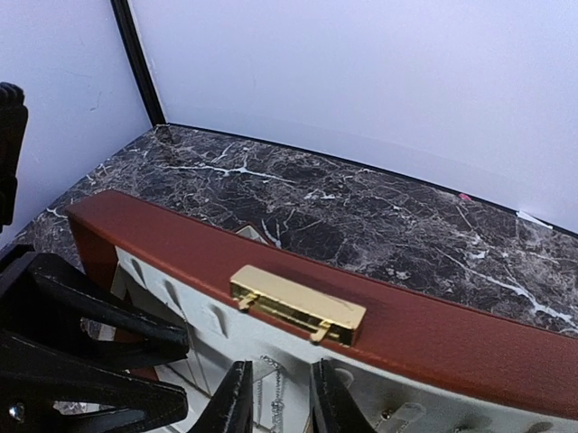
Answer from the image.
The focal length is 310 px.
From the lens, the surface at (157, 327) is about 0.118 meters away.
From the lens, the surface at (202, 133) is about 0.634 meters away.
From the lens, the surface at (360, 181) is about 0.446 meters away.
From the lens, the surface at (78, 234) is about 0.136 meters away.
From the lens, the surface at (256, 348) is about 0.107 meters away.
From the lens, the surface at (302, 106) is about 0.501 meters away.
